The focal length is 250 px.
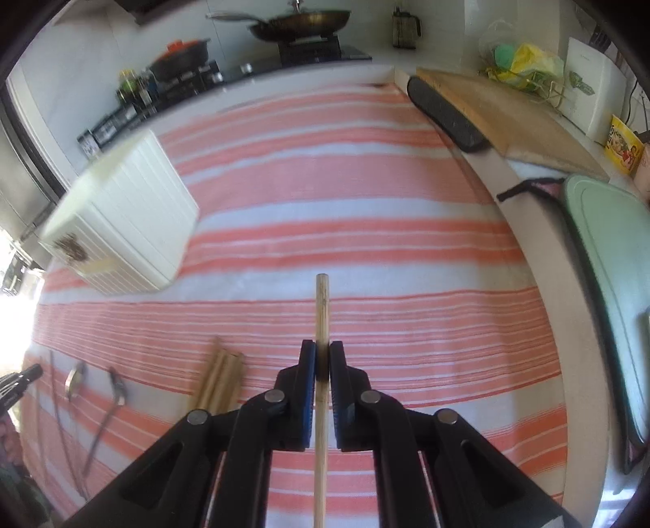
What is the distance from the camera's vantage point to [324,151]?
28.5cm

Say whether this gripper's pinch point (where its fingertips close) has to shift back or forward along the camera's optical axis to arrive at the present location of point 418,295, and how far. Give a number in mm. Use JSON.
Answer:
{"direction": "forward", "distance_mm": 47}

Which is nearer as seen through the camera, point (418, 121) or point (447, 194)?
point (447, 194)

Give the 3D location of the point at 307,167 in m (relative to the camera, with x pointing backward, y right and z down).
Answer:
(-0.270, -0.015, -0.131)

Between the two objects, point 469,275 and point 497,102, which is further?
point 497,102

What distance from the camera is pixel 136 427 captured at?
0.149 metres

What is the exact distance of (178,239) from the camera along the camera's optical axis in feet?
0.760

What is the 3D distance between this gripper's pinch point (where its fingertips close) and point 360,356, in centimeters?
4.3

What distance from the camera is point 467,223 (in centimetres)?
20.2

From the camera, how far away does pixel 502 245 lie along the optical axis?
0.605ft

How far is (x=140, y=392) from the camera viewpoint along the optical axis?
0.545ft

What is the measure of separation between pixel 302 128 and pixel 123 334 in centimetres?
36.9

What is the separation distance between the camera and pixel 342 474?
122mm

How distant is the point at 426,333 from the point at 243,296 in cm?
14.4

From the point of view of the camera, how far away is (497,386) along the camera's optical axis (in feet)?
0.427

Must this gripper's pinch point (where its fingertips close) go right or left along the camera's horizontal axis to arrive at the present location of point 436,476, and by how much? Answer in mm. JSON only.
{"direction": "right", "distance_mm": 31}

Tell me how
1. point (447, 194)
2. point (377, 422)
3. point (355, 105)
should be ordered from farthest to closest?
1. point (355, 105)
2. point (447, 194)
3. point (377, 422)

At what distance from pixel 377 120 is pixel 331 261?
27.4 cm

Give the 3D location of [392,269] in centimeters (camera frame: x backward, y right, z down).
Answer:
(-19.0, 5.6, -0.9)

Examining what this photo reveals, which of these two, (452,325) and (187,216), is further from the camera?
(187,216)

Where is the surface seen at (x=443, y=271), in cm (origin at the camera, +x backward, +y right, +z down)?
(-18.2, 9.7, -0.7)

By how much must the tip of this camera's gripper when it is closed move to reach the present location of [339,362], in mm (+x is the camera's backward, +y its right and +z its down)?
(26, 7, -2)

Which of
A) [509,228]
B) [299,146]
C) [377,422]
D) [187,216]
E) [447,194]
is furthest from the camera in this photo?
[299,146]

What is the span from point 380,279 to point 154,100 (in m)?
1.236

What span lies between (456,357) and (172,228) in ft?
0.911

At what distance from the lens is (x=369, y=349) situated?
162mm

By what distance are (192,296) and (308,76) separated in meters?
0.510
